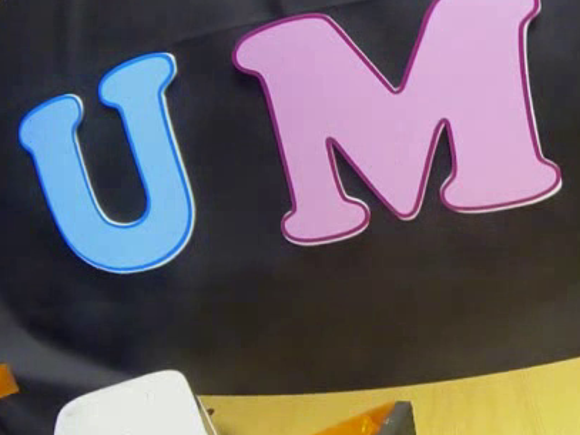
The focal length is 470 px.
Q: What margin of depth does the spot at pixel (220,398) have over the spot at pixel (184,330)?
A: It's 13.0 cm deeper.
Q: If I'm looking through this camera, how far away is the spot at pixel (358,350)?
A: It's roughly 70.0 cm from the lens.
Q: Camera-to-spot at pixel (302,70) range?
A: Estimated at 51.6 cm.
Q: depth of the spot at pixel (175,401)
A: Estimated at 52.3 cm.
